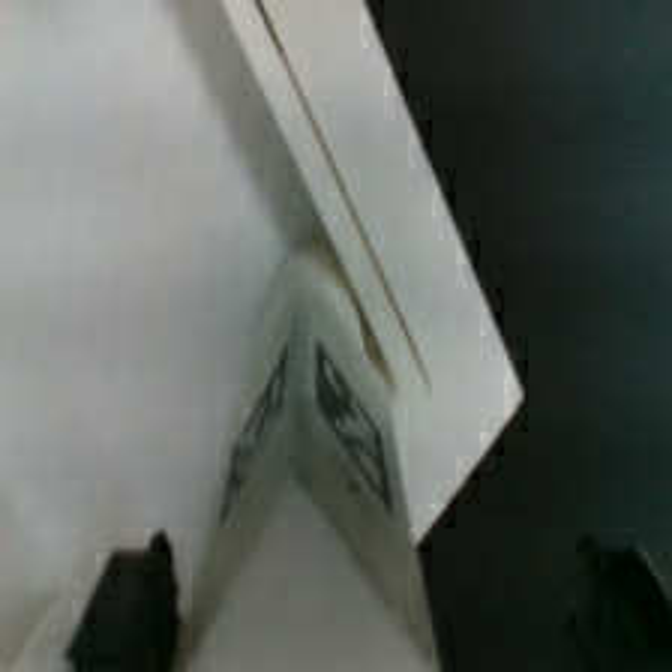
(1) From where this photo was taken, how far away is the leg near (325, 451)?
Solution: Approximately 7.8 cm.
(2) From where this photo was taken, how far away is the point at (352, 109)?
Solution: Approximately 12.8 cm.
(3) From where this photo was taken, how far away is the point at (139, 163)?
Solution: Approximately 15.2 cm.
